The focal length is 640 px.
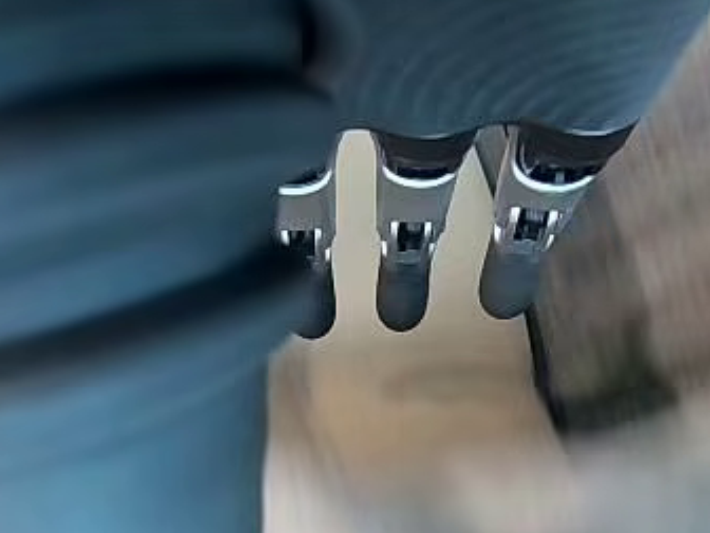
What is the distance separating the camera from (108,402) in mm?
52

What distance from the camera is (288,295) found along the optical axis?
6.4 cm

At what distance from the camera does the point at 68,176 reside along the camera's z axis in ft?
0.152

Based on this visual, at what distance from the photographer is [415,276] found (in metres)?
0.176

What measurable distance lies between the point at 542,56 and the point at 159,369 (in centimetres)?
5.3

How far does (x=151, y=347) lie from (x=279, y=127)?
21 mm

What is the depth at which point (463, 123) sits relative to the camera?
84 millimetres

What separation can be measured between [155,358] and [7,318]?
0.037 ft

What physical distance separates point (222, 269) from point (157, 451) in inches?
0.69

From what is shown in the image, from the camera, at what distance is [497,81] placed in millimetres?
78

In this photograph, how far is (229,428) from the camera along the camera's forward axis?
6.1 centimetres

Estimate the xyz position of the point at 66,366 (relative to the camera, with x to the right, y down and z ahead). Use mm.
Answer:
(-23, 8, 51)

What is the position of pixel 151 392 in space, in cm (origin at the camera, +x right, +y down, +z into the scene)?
(-1.7, 1.1, 5.4)

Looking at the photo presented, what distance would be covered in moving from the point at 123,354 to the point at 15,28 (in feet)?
0.078

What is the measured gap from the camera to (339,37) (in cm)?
6.1

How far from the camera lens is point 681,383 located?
367 mm

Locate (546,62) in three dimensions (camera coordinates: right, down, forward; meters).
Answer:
(0.021, -0.022, 0.077)

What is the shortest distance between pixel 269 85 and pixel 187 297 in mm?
19
